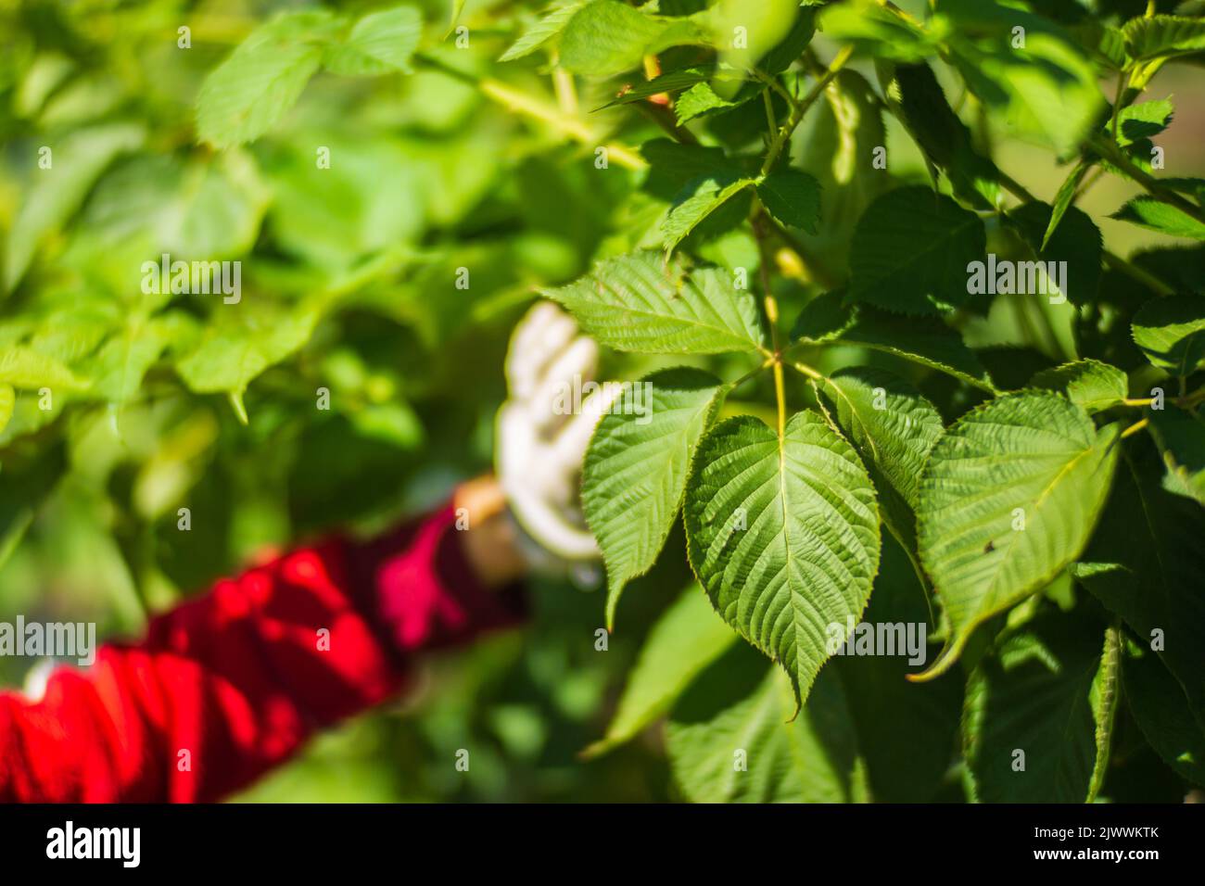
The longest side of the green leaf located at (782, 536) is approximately 10.9 cm.
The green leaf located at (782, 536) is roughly 7.5 cm across.
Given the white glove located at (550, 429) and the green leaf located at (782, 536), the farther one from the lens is the white glove.
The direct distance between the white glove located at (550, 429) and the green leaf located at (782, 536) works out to 27.2 cm.
